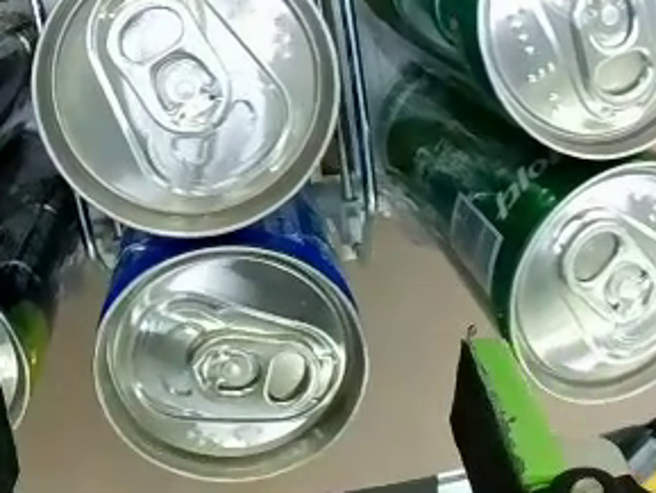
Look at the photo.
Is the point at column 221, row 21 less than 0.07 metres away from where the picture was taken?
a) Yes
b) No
b
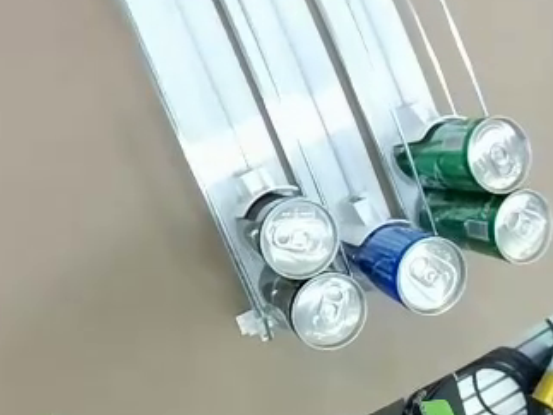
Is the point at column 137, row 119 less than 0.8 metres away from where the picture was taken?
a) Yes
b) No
a
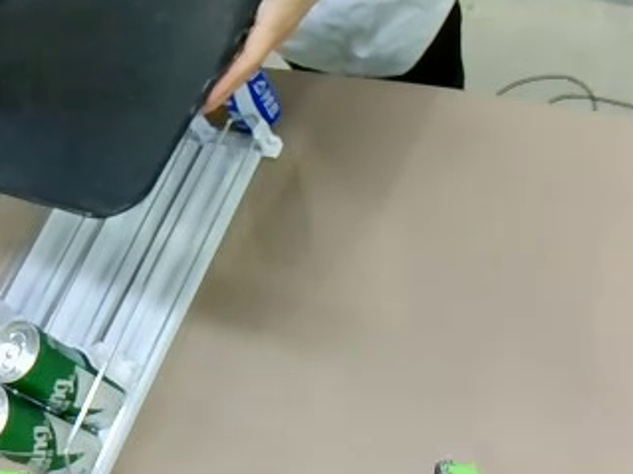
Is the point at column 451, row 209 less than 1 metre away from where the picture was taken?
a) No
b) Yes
b
